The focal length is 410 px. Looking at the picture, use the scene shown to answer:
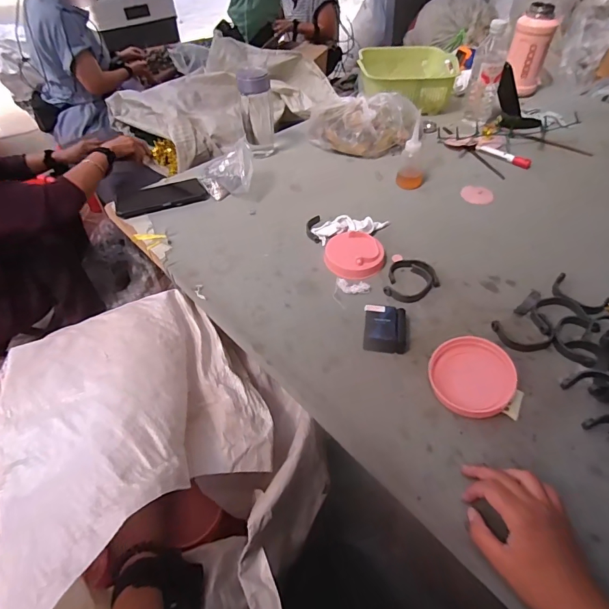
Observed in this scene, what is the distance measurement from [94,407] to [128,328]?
0.126 m

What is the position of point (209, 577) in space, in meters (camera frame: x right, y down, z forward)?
(-0.110, 0.317, 0.518)

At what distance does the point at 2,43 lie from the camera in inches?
67.83

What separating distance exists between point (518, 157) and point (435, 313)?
0.487 meters

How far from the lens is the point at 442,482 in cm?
44.6

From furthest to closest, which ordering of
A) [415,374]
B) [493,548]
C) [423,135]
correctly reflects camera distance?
[423,135], [415,374], [493,548]

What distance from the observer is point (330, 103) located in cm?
91.0

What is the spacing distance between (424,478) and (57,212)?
1.037 m

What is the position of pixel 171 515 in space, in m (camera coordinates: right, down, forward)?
(-0.168, 0.266, 0.560)

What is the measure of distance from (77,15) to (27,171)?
0.658 m

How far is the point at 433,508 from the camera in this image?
43.1 centimetres

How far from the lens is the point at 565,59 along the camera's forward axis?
2.065 metres

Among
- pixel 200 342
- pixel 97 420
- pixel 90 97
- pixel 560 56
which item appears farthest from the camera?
pixel 560 56

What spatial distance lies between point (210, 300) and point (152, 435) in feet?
0.749

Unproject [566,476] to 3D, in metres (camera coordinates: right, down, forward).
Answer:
(0.278, 0.181, 0.446)

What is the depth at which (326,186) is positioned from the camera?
0.808m

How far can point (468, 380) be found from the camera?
19.35 inches

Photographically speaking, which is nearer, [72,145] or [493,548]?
[493,548]

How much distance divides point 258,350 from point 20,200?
0.790 m

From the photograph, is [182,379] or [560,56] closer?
[182,379]

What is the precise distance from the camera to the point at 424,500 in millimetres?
436

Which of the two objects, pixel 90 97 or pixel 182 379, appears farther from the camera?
pixel 90 97

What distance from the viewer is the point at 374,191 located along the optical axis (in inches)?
31.10
